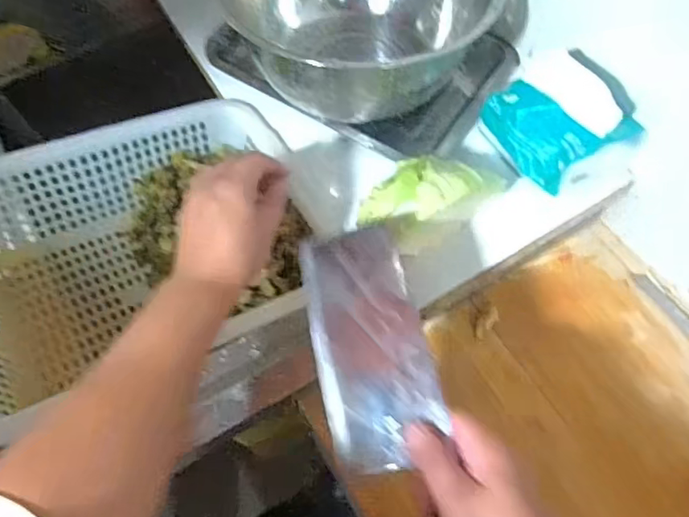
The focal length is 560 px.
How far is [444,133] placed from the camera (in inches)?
22.61

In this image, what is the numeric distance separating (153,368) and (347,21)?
1.499 ft

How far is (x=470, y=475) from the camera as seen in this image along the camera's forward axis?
0.324 metres

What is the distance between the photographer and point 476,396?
0.548 metres

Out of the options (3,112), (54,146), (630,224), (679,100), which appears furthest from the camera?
(3,112)

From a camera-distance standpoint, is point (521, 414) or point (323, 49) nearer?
point (521, 414)

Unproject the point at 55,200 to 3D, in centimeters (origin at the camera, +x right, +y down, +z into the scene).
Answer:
(-28.8, -5.8, 56.2)

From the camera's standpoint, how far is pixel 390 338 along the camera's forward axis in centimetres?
38.4

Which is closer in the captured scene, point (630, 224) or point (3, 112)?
point (630, 224)

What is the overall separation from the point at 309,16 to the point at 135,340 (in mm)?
402

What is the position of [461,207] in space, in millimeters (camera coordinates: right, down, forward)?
(97, -42, 460)

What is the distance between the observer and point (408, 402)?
0.367m

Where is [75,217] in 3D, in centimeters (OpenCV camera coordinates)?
(-27.8, -4.2, 58.1)

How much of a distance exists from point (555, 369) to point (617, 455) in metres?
0.094

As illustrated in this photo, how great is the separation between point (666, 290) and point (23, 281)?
0.655 metres

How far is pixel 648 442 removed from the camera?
0.524 metres

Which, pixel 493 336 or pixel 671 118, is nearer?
pixel 671 118

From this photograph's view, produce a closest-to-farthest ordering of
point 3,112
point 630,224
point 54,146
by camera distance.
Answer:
point 54,146, point 630,224, point 3,112

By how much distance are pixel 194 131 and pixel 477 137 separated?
29.8 centimetres

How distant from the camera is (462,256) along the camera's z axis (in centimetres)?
51.9

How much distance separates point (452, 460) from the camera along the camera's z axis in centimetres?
33.1

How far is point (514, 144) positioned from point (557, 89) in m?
0.103

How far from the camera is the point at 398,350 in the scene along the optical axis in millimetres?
379
